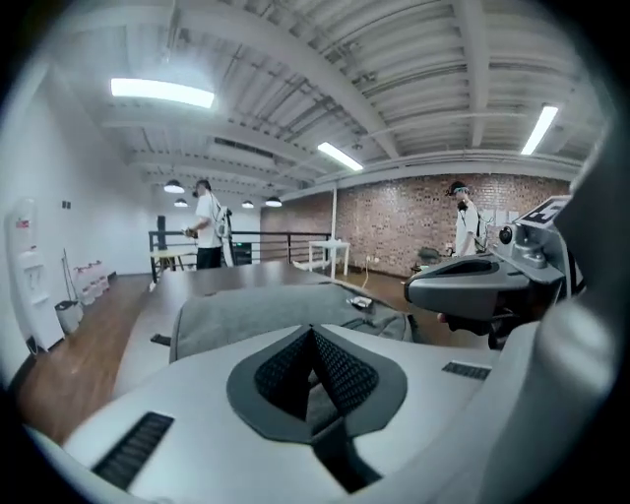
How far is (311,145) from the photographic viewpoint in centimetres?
316.9

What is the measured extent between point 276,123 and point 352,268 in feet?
13.21

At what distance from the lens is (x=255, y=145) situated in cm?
258.0

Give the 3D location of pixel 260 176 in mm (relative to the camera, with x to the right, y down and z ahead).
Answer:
(-1718, -2313, 4457)

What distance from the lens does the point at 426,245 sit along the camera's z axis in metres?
2.94

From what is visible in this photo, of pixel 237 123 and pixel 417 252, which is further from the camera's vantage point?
pixel 417 252

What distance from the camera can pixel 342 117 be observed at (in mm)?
2126

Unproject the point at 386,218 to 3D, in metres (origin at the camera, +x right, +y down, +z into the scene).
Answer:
(1.909, -0.775, 3.642)

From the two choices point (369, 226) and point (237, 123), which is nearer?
point (237, 123)

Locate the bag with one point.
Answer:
(246,316)

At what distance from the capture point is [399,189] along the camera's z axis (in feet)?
11.03

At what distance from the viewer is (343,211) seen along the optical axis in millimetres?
4568

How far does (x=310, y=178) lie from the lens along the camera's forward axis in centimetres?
463.5

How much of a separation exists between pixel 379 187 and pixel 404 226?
4.187 ft

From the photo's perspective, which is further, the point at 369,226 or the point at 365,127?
the point at 369,226

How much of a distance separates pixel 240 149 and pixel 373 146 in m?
2.95

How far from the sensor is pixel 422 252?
9.574 ft

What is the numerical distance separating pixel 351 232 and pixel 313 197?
2091mm
